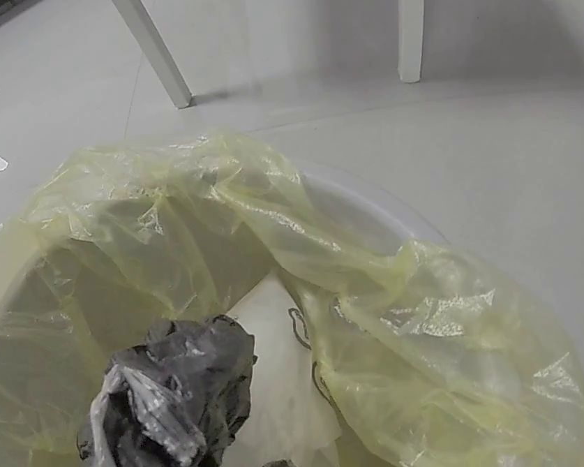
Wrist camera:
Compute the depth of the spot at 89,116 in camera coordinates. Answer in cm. The spot at 89,116 sits about 58.3 cm away.
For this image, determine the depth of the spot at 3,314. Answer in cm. It's roughly 13.2 cm from the lens.
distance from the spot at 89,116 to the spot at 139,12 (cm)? ~27.5 cm
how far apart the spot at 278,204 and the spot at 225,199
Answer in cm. 2.3 cm or so.
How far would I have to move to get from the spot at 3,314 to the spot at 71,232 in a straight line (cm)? I get 5.5 cm.
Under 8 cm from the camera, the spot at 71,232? No.
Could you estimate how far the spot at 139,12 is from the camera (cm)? That's 39.2 cm.
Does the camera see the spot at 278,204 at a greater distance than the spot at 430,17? No.
